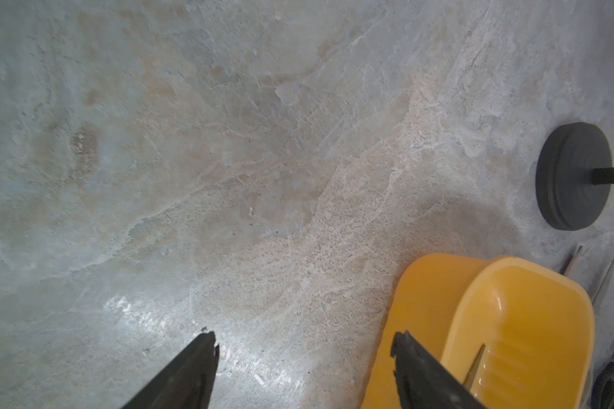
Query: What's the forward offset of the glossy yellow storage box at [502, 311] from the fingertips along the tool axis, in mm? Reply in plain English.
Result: The along-axis distance from the fingertips to the glossy yellow storage box at [502, 311] works out to 102mm.
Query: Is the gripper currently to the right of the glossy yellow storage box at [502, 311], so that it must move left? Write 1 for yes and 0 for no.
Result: 0
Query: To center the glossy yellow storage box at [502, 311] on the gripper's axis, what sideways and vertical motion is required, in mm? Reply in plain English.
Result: Aligning the claw with the glossy yellow storage box at [502, 311] in the gripper's frame takes 192mm right and 103mm down.
